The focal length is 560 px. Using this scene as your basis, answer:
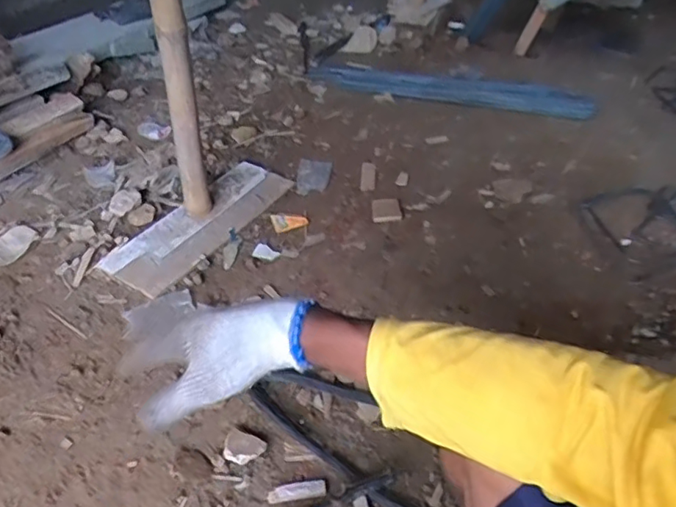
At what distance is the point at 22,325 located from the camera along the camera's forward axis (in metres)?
1.118

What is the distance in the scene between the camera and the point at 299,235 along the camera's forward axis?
1.358 m

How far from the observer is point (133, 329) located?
1.115 meters

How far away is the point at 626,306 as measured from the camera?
1.116m

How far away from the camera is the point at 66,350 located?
1077mm

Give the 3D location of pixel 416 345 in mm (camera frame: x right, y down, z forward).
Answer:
(54, 63, 385)

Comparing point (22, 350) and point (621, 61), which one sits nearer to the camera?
point (22, 350)

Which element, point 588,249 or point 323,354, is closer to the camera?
point 323,354

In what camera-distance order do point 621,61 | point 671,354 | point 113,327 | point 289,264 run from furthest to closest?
1. point 621,61
2. point 289,264
3. point 113,327
4. point 671,354

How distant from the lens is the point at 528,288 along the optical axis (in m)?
1.183

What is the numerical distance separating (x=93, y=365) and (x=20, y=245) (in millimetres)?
452

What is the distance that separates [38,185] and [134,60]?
102.7 cm

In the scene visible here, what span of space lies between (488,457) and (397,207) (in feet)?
3.425

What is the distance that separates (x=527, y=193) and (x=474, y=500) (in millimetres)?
1114

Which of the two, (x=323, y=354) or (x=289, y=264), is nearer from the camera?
(x=323, y=354)

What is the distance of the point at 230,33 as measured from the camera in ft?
8.923

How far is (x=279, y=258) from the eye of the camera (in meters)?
1.285

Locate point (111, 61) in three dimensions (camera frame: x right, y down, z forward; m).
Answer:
(-0.913, -0.774, 2.255)

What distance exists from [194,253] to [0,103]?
0.949 meters

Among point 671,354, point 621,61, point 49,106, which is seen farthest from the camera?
point 621,61

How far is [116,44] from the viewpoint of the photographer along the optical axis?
2.301 m

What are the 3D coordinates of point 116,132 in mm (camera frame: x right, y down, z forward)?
(-699, -381, 1766)

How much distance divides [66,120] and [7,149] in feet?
0.894
